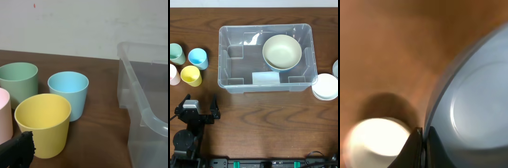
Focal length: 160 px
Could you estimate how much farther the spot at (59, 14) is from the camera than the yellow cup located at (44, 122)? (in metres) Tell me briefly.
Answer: 0.257m.
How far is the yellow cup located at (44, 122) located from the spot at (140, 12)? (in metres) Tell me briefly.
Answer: 0.460m or so.
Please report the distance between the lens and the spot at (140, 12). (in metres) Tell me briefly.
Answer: Its depth is about 0.503m.
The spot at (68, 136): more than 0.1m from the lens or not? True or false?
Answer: true
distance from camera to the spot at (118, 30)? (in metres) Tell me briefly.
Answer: The camera is 0.545m from the spot at (118, 30).
